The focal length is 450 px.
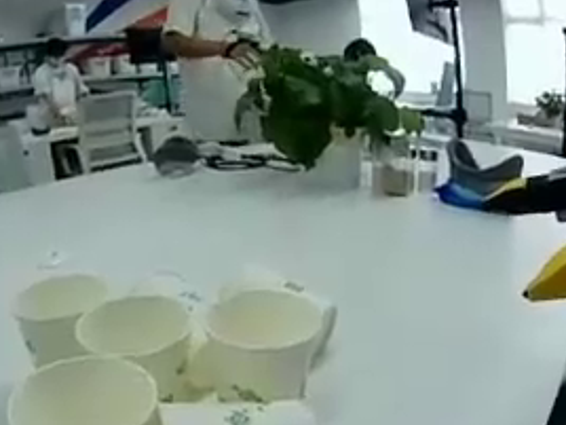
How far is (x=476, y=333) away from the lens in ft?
1.353

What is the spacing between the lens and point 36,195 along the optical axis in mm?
1010

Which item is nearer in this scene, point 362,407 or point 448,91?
point 362,407

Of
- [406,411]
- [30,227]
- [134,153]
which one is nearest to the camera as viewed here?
[406,411]

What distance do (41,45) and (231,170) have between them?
15.600 ft

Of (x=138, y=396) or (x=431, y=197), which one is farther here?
(x=431, y=197)

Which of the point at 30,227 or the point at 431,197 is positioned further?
the point at 431,197

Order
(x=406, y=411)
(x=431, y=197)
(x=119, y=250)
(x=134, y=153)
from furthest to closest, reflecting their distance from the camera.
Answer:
(x=134, y=153) > (x=431, y=197) > (x=119, y=250) > (x=406, y=411)

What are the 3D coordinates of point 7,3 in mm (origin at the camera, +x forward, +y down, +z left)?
(4272, -2687, 3089)

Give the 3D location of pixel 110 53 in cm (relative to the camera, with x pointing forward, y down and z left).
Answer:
(511.5, -205.1, 203.8)

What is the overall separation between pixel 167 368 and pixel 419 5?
2300 millimetres

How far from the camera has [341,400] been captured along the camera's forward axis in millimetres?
321

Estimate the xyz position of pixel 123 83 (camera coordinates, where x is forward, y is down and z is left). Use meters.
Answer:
(4.912, -1.559, 1.796)

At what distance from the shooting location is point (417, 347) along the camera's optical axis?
1.283 feet

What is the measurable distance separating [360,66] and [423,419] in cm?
76.8

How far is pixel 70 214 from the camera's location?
0.827 metres

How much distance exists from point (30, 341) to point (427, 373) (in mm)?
316

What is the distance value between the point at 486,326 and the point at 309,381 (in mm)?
212

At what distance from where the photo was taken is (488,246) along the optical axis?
0.650 metres

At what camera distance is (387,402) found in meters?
0.318

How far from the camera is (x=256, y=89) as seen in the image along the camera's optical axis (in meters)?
0.947

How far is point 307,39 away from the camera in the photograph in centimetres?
653.8

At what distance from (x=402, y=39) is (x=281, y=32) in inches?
86.77
